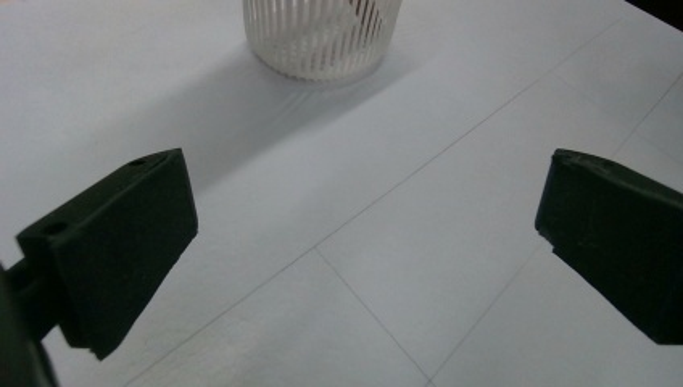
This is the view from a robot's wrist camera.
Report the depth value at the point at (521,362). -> Approx. 19.2 cm
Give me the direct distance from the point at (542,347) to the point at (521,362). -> Approx. 1.7 cm
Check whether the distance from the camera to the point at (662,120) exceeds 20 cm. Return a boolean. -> True
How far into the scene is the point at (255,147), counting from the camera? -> Approx. 23.6 cm
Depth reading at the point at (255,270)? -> Approx. 19.3 cm
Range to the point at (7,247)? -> Approx. 17.6 cm
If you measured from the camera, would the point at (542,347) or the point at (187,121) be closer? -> The point at (542,347)
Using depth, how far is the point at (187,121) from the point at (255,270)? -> Approx. 11.7 cm
